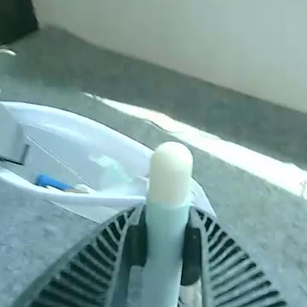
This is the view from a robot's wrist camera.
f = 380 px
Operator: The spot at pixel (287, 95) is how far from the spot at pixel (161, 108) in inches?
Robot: 6.9 in
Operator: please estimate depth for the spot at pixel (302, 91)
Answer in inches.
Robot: 19.6 in
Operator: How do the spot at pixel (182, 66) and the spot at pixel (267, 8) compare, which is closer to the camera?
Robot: the spot at pixel (267, 8)
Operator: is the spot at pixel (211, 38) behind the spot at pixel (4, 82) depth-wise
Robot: no
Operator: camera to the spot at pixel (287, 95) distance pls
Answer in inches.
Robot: 20.3 in
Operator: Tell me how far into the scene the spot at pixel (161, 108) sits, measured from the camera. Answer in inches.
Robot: 21.6 in
